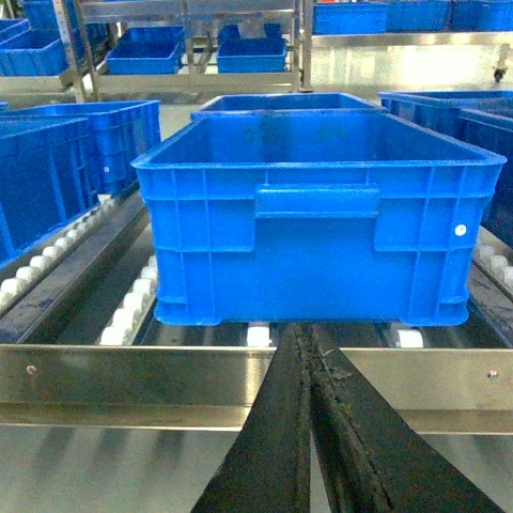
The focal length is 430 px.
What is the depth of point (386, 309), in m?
0.424
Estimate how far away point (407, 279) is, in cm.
41.0
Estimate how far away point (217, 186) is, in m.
0.366
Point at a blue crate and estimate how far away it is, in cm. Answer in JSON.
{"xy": [317, 214], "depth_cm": 36.2}
